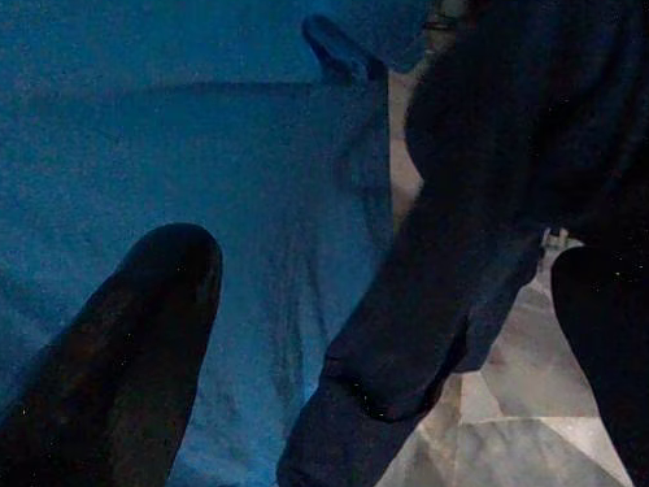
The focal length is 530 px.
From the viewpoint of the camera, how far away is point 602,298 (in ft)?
0.27

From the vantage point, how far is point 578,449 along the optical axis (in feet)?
2.39

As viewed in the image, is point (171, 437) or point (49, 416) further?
point (171, 437)

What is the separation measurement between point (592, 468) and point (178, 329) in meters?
0.81

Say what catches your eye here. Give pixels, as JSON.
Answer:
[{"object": "navy sleeve", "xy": [386, 387]}]

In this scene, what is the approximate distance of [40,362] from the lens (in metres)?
0.06

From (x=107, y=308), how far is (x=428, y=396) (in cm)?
19.1

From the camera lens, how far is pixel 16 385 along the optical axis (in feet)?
0.20

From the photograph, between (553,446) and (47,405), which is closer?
(47,405)

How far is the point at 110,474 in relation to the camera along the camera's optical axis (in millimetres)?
62

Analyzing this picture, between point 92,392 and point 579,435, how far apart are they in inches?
32.62

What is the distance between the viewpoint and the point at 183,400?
87mm

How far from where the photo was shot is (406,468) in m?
0.71

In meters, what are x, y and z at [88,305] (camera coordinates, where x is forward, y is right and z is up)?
(0.074, -0.032, -0.009)

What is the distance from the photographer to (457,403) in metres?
0.76

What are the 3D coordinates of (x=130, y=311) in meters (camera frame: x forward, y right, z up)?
(0.070, -0.025, -0.009)

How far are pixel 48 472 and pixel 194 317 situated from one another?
1.49 inches

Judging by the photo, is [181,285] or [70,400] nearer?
[70,400]
